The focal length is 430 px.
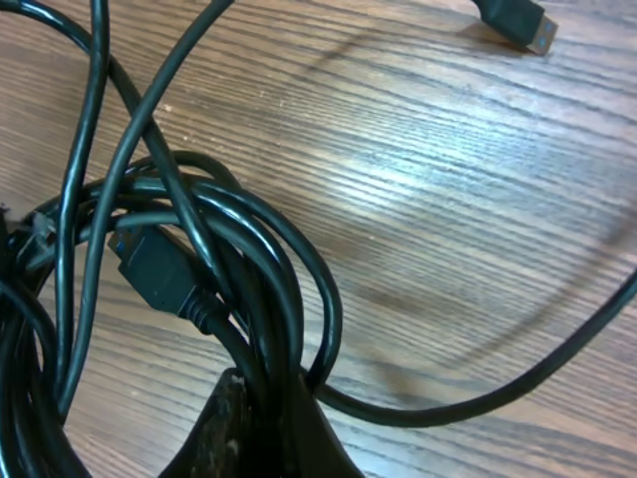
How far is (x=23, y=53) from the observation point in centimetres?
24.6

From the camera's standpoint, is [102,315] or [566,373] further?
[102,315]

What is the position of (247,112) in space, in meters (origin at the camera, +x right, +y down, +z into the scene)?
(-0.037, -0.065, 0.218)

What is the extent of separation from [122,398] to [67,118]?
0.169 m

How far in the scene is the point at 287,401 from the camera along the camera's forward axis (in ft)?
0.257

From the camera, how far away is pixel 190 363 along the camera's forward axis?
0.756 ft

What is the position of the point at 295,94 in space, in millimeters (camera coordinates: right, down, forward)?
(-12, -71, 213)

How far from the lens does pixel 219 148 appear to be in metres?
0.222

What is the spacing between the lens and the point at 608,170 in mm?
188

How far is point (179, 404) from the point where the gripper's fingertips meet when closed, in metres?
0.165

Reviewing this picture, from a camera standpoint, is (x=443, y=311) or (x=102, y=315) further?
(x=102, y=315)

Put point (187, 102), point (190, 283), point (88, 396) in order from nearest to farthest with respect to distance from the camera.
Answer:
point (190, 283), point (187, 102), point (88, 396)

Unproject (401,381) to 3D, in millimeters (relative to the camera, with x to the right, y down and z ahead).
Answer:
(39, 67, 208)

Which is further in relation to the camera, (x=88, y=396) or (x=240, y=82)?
(x=88, y=396)

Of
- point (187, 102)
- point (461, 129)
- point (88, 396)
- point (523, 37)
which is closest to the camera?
point (523, 37)

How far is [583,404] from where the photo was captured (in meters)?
0.194

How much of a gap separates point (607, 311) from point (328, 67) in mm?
161

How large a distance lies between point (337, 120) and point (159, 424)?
192 millimetres

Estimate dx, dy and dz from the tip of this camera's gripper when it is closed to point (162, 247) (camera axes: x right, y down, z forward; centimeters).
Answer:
(-3.1, -3.2, 1.4)

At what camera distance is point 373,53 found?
205 millimetres

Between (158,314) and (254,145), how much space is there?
107 millimetres

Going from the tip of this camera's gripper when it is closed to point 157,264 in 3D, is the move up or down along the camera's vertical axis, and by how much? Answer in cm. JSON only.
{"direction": "up", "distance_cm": 2.8}

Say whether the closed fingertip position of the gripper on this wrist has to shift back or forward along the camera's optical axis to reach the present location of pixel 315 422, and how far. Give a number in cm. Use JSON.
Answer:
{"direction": "back", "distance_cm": 2.5}

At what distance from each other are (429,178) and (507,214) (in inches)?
1.44

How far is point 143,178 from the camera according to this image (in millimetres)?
106

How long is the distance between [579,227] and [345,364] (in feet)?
0.389

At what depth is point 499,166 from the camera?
7.73 inches
